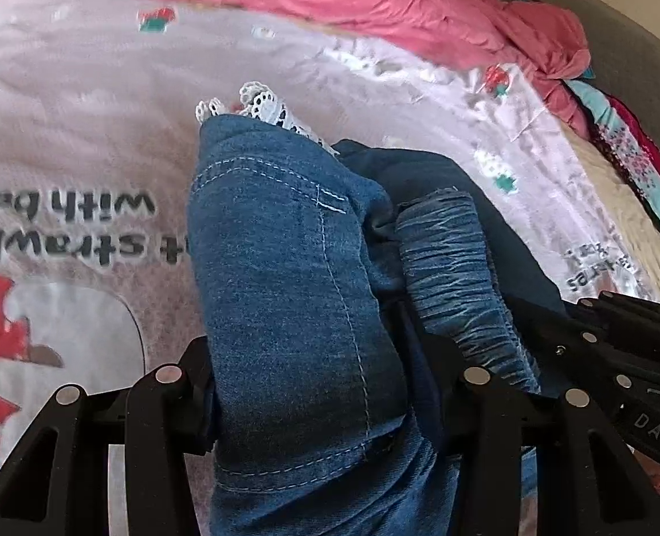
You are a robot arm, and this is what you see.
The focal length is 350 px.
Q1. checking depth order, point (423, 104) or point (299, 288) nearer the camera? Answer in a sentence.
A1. In the comparison between point (423, 104) and point (299, 288), the closer to the camera is point (299, 288).

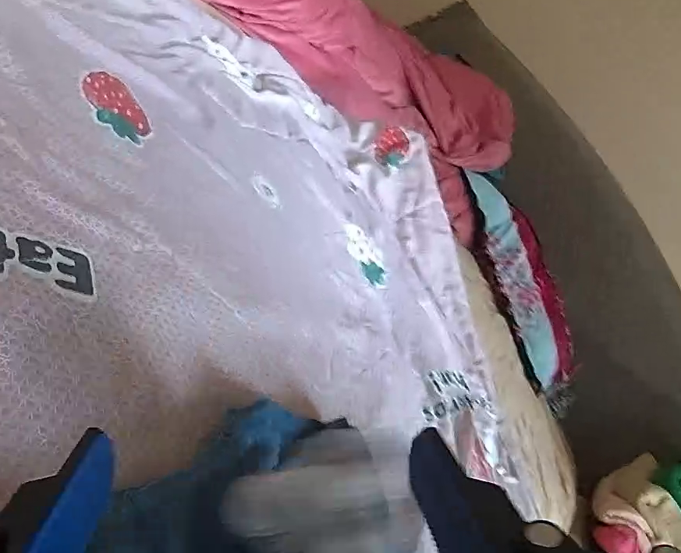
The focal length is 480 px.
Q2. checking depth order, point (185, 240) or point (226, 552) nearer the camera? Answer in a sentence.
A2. In the comparison between point (185, 240) and point (226, 552), the closer to the camera is point (226, 552).

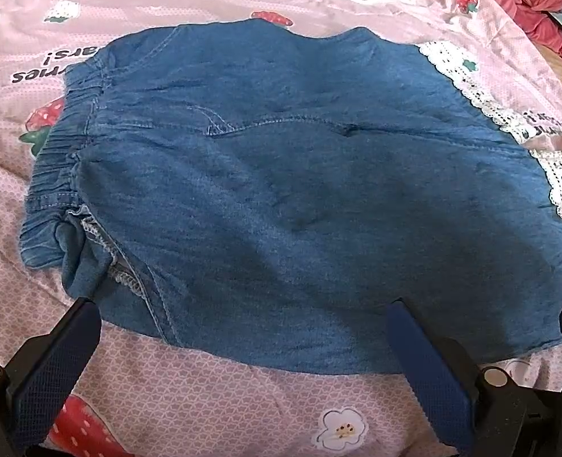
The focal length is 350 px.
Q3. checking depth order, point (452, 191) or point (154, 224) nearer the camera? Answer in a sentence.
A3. In the comparison between point (452, 191) and point (154, 224), the closer to the camera is point (154, 224).

